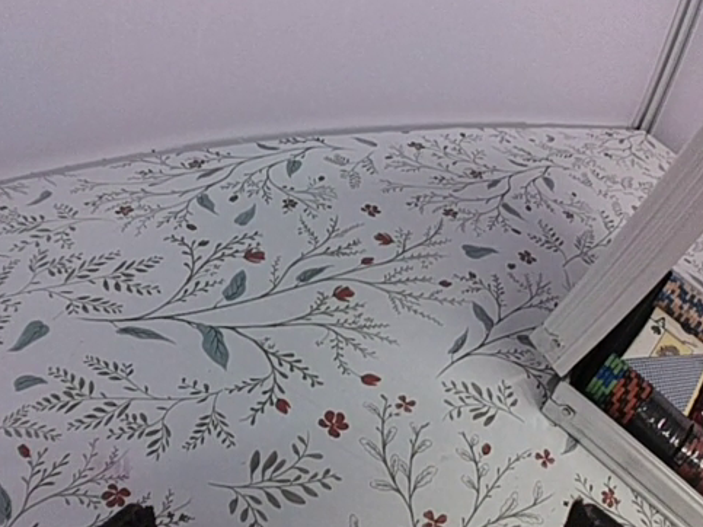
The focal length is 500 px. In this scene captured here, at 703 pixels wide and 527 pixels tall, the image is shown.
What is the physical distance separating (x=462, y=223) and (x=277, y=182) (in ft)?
0.562

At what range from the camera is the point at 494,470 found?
0.259 meters

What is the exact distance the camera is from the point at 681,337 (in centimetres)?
32.6

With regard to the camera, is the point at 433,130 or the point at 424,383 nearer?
the point at 424,383

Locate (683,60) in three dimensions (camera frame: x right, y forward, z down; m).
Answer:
(0.579, 0.690, -0.365)

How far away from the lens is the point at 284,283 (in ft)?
1.158

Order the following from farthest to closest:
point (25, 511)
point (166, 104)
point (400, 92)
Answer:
point (400, 92) > point (166, 104) > point (25, 511)

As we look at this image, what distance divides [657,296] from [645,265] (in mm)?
185

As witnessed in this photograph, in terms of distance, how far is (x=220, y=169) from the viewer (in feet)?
1.489

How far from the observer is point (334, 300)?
0.345m

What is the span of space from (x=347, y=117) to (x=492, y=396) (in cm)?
38.6

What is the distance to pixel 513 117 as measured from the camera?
2.225ft

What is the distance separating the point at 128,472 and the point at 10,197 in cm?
30.9

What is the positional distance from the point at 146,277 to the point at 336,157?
236 mm

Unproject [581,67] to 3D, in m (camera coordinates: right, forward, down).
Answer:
(0.346, 0.660, -0.301)

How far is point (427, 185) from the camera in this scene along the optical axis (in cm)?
47.9

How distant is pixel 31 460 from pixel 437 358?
0.258 m

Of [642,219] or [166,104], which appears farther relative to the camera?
[166,104]

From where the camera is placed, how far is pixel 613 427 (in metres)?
0.252

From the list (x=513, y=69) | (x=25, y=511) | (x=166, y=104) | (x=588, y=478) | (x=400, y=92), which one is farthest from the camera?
(x=513, y=69)

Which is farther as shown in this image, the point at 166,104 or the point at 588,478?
the point at 166,104

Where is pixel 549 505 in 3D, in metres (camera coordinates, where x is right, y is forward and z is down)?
(0.113, 0.244, 0.137)

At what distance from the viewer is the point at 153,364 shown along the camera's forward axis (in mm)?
285
